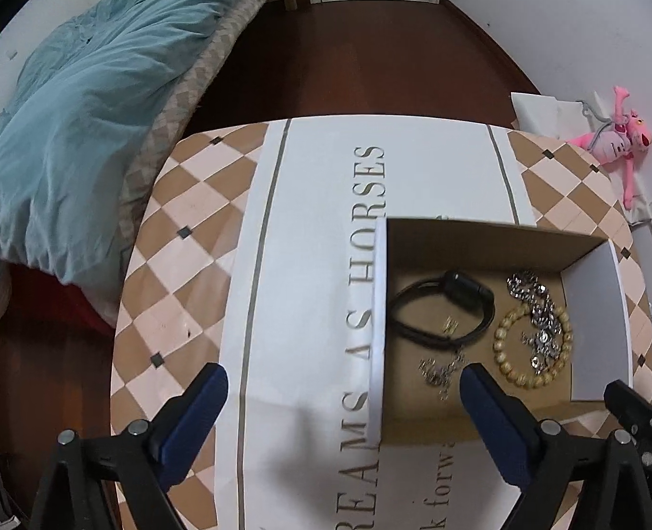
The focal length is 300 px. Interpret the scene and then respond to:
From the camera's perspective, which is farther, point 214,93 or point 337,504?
point 214,93

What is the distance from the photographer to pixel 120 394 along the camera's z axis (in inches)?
8.07

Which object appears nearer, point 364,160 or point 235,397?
point 235,397

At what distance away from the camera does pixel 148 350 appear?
219 millimetres

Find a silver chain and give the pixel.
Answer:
(539, 305)

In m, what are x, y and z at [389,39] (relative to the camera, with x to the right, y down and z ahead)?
(0.303, -1.167, 1.159)

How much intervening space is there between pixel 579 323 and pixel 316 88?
1152 mm

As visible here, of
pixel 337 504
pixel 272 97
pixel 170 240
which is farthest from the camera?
pixel 272 97

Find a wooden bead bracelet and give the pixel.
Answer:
[507,348]

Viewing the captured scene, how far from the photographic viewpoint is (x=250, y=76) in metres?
1.108

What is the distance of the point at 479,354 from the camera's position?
0.623ft

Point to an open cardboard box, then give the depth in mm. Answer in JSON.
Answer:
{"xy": [378, 315], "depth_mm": 140}

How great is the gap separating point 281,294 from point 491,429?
0.178 m

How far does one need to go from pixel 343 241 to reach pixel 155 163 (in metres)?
0.317

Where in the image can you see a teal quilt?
(76,123)

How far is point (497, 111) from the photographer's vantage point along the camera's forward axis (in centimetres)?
90.0

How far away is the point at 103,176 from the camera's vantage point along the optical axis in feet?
0.790

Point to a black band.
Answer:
(464, 291)

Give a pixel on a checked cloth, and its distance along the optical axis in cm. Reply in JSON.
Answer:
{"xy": [186, 243], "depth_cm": 25.5}

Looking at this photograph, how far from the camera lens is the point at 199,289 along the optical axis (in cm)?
23.5

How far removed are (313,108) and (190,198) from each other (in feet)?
2.801

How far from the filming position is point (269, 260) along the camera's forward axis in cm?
23.8

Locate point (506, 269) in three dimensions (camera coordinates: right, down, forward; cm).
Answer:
(14.5, 0.2, 20.5)
